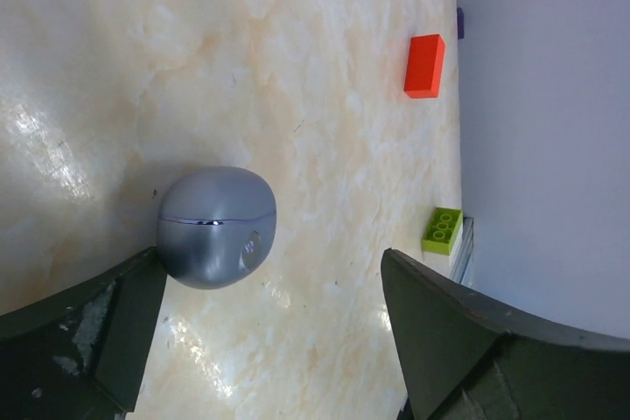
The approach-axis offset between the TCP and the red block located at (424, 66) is 9 inches.
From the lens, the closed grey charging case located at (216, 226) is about 5 inches away.
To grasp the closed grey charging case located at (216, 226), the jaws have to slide left.
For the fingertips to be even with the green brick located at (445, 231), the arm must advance 8 inches.
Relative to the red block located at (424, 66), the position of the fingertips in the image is lower.
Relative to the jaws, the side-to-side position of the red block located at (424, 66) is 5 inches to the right.
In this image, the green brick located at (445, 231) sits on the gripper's right.
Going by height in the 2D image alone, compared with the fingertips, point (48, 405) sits lower.
